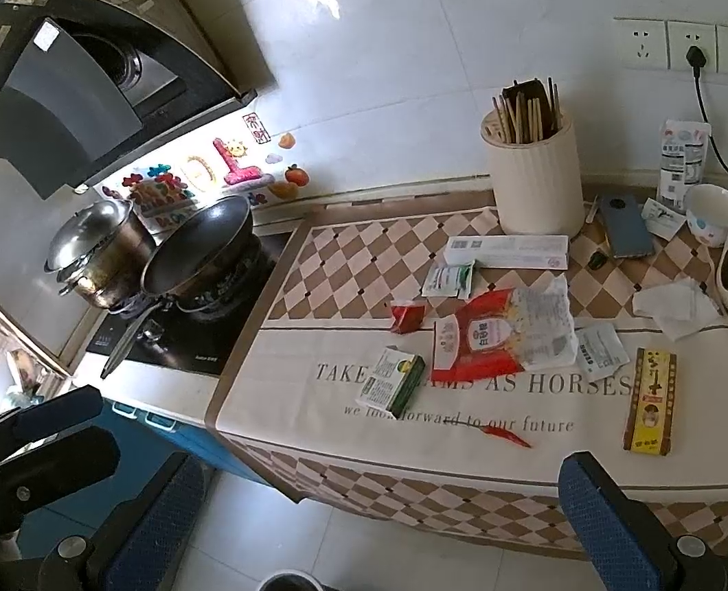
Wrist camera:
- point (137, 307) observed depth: 105 cm
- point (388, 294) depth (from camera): 73 cm
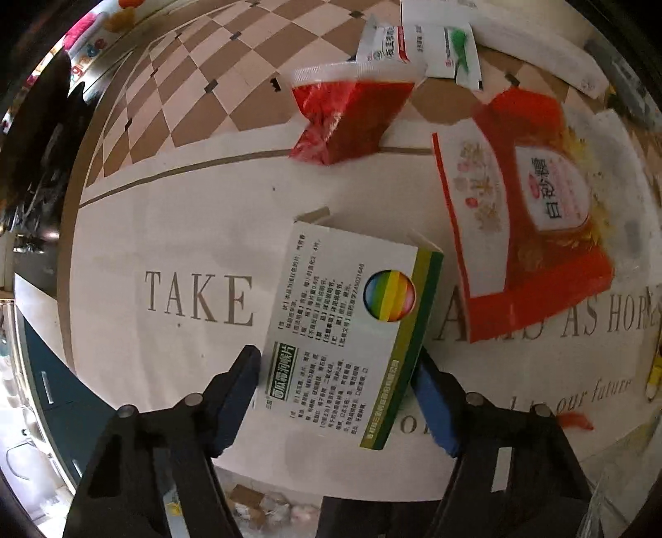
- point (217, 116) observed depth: 15 cm
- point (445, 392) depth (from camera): 8 cm
